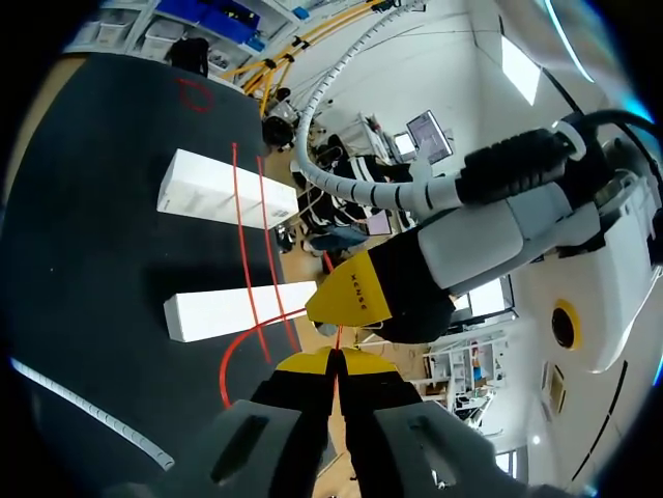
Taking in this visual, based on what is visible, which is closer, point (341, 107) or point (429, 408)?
point (429, 408)

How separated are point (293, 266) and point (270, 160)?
1.00m

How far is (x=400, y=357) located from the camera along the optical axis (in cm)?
285.9

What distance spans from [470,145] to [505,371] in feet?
16.38

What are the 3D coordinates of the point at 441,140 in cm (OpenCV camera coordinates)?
(110.3, -119.2, 188.3)

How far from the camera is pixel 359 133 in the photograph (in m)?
2.47

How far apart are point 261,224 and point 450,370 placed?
15.168 feet

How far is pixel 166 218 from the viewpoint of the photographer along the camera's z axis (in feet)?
1.01

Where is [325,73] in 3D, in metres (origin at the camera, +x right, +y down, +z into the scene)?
(-0.128, -2.073, 1.870)

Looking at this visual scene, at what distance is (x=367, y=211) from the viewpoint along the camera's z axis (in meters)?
1.15

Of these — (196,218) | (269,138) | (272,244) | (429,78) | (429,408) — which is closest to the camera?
(429,408)

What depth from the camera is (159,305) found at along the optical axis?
10.31 inches

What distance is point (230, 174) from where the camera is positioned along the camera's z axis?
0.33 m

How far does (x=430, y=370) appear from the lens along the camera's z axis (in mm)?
3766

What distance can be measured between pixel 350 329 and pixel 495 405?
4132 mm

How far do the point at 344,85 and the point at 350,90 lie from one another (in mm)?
136

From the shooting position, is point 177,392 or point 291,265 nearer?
point 177,392

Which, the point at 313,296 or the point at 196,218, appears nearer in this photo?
the point at 313,296

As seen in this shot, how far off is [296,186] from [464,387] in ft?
15.51

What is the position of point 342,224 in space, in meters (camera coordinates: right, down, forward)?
(0.030, -0.163, 1.206)

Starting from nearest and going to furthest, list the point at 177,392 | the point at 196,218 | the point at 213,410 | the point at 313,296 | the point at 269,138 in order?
the point at 313,296
the point at 177,392
the point at 213,410
the point at 196,218
the point at 269,138

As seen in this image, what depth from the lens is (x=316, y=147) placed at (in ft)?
8.00

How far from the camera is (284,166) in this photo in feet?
6.42
